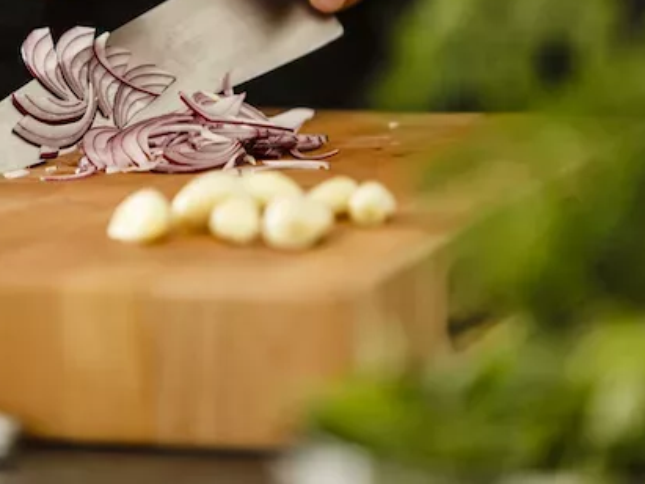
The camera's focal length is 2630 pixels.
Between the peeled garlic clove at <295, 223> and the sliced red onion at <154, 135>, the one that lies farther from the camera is the sliced red onion.
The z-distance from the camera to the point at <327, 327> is eighty-four centimetres.
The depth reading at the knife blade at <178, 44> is one hundred twelve centimetres.
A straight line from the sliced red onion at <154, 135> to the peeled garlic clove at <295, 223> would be eighteen centimetres long.
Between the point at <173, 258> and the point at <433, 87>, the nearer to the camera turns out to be the point at <433, 87>.
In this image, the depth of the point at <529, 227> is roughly seventy-three centimetres.
